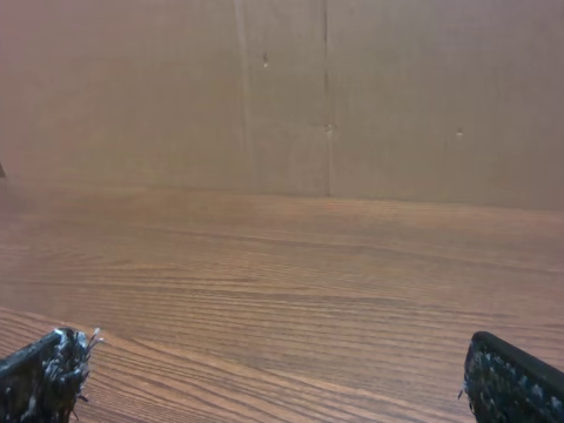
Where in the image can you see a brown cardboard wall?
(320, 95)

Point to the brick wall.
not in frame

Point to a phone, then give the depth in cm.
not in this picture

